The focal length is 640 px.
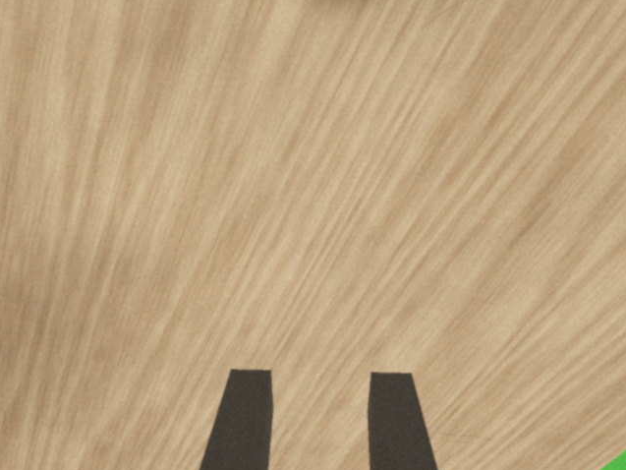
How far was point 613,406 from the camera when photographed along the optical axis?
1.048 feet

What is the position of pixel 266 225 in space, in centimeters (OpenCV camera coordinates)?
(-1.8, -0.4, 24.9)

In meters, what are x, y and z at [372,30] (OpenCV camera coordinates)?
(0.019, -0.064, 0.200)

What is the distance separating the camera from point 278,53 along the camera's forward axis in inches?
8.06

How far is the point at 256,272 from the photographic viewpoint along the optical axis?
10.41 inches

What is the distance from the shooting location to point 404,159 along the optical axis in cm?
22.9

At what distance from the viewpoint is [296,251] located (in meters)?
0.257

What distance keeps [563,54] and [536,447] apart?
225 millimetres

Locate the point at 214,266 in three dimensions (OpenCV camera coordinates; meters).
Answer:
(-0.040, 0.013, 0.262)

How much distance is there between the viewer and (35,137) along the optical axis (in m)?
0.225

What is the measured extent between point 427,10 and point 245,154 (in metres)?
0.079

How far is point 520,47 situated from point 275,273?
127 mm

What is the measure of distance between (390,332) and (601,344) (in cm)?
9.7

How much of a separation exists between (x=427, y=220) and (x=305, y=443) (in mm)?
159

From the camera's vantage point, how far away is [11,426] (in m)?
0.333

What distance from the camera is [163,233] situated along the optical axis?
252 millimetres

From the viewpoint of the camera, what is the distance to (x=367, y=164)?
231 mm
